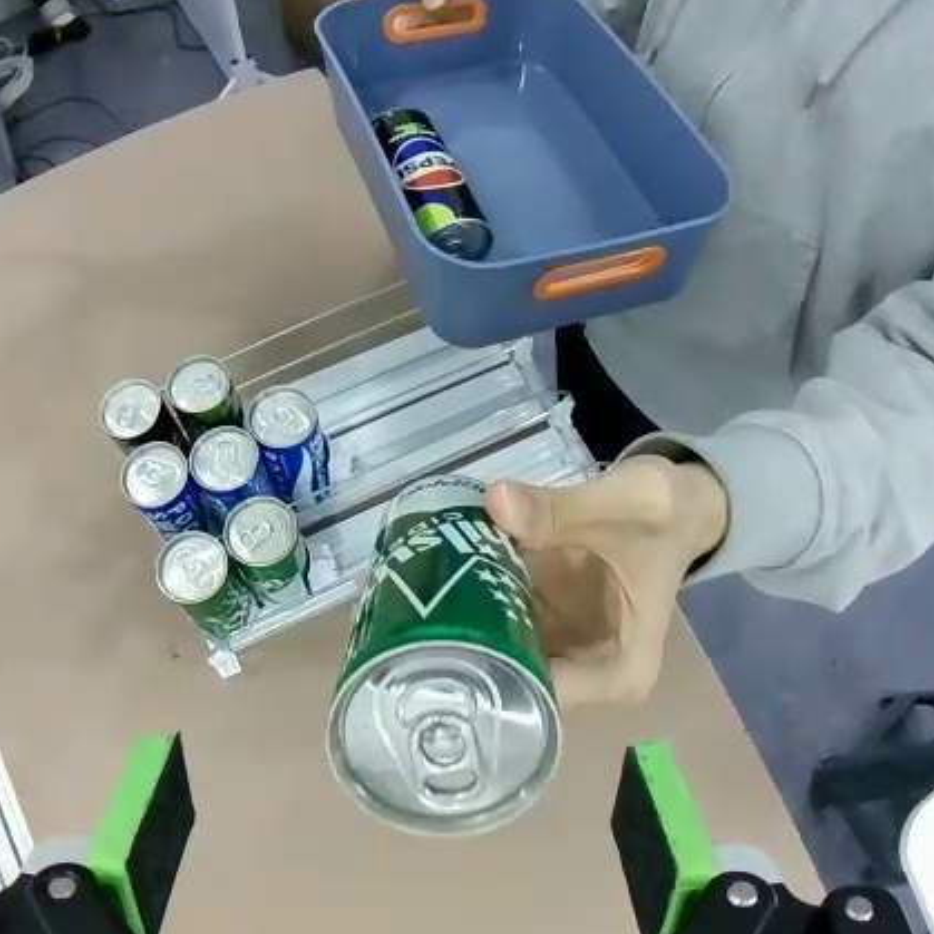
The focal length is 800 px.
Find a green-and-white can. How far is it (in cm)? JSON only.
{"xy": [264, 538], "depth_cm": 55.1}
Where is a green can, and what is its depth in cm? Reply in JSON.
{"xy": [199, 580], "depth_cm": 54.2}
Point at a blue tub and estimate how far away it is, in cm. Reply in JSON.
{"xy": [600, 190], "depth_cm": 51.6}
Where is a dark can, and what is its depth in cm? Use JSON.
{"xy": [446, 212], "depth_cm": 43.7}
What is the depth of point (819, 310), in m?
0.511
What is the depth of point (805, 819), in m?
1.450
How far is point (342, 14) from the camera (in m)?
0.485
